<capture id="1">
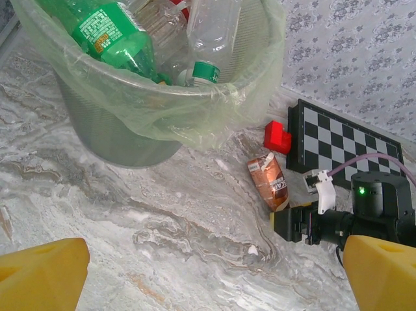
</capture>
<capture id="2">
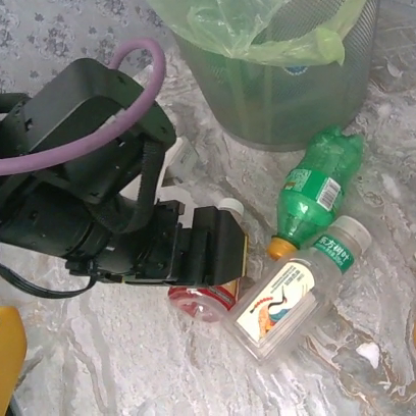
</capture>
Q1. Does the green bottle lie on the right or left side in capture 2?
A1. right

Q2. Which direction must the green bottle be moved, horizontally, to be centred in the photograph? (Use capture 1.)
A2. right

